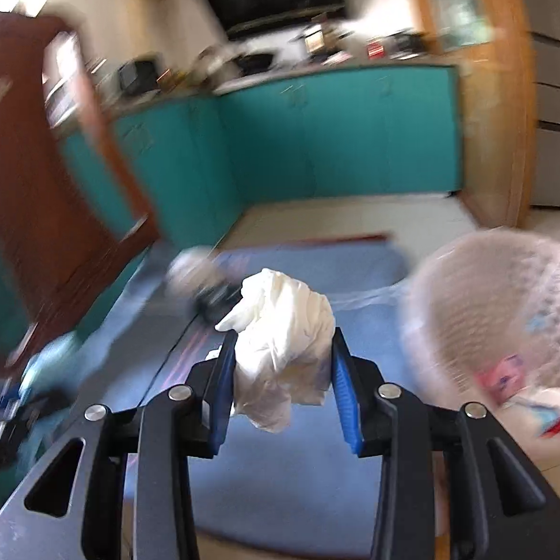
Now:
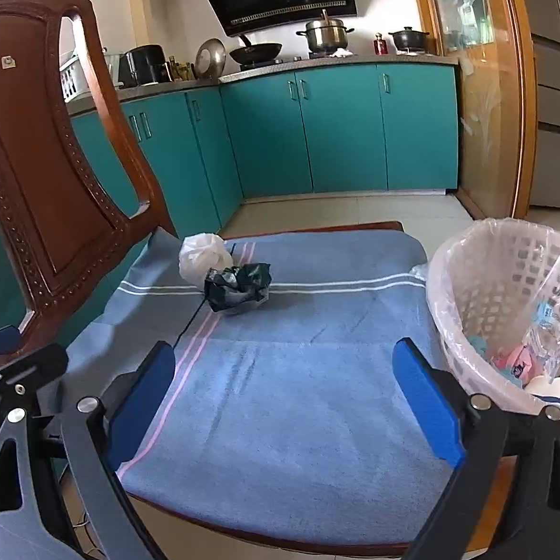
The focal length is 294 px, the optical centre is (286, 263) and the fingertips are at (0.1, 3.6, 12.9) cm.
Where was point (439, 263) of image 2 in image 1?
[424, 277]
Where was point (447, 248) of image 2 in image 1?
[433, 260]
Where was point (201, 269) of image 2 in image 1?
[193, 284]
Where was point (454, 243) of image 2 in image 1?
[441, 255]
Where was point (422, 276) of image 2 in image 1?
[408, 290]
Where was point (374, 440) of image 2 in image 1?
[342, 454]
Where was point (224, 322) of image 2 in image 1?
[212, 337]
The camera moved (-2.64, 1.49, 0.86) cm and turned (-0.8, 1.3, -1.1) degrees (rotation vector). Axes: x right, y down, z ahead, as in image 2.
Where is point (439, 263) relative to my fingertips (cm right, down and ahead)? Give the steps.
In image 1: (424, 277)
Lens distortion: too large to triangulate
Depth: about 25.0 cm
Right of the camera: about 14.4 cm
Down from the camera: about 0.0 cm
Offset = (right, down, depth) - fingertips = (14.4, 0.0, 25.0) - (0.1, 3.6, 12.9) = (14.3, -3.6, 12.1) cm
Would closing now pinch that exact spot? no
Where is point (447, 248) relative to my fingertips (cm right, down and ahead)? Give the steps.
In image 1: (433, 260)
Lens distortion: too large to triangulate
Depth: about 26.5 cm
Right of the camera: about 16.2 cm
Down from the camera: about -1.5 cm
Offset = (right, down, depth) - fingertips = (16.2, -1.5, 26.5) - (0.1, 3.6, 12.9) = (16.1, -5.1, 13.6) cm
Would closing now pinch that exact spot? no
